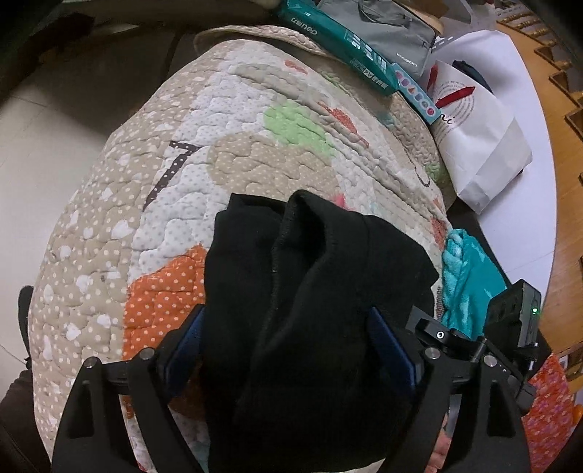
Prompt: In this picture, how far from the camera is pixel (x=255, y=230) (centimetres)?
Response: 12.8 cm

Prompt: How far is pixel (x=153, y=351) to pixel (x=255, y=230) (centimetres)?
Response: 8.5 cm

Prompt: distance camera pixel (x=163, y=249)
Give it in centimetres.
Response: 11.1 cm

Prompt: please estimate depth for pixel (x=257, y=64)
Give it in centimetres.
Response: 22.5 cm

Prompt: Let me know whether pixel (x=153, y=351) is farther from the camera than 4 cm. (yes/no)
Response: yes

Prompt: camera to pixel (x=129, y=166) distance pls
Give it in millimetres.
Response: 121 mm

